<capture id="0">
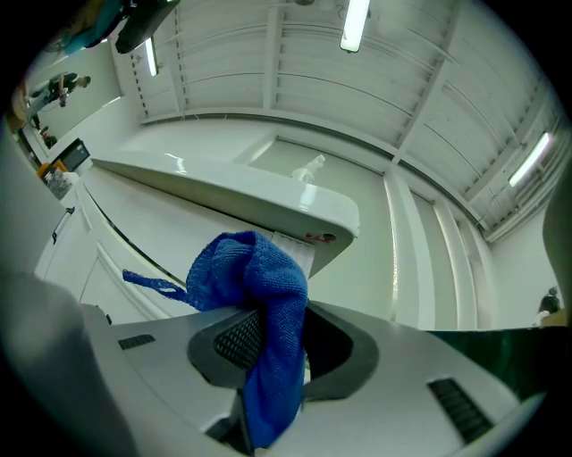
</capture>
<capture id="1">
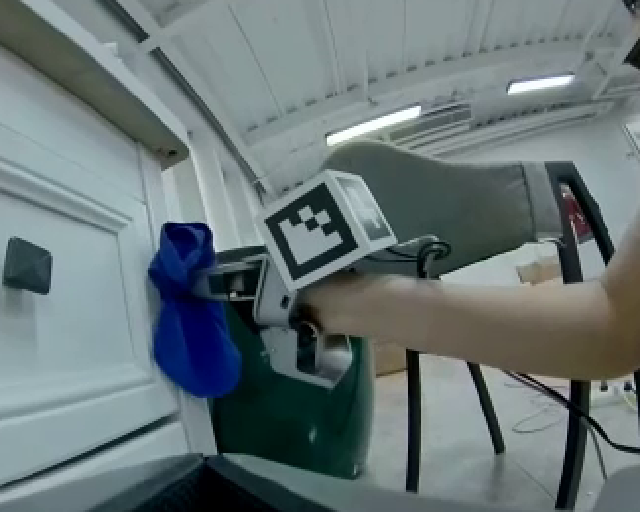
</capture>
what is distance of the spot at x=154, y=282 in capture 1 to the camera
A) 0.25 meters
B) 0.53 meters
A)
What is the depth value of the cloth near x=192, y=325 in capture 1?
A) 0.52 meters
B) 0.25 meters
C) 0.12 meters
B)
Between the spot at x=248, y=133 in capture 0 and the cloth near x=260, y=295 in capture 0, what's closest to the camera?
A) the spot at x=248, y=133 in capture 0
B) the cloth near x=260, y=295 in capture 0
B)
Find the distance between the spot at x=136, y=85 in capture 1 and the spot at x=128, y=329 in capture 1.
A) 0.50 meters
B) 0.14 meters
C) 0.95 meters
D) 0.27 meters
D)
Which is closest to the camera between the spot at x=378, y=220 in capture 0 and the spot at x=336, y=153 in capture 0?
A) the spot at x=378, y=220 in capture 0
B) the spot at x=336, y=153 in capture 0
A)
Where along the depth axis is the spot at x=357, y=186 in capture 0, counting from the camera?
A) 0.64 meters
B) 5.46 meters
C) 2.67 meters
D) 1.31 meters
D)
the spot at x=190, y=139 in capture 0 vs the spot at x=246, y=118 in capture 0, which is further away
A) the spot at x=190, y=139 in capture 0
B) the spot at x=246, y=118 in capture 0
B)
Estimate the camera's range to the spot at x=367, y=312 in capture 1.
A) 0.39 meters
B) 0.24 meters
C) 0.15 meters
B)
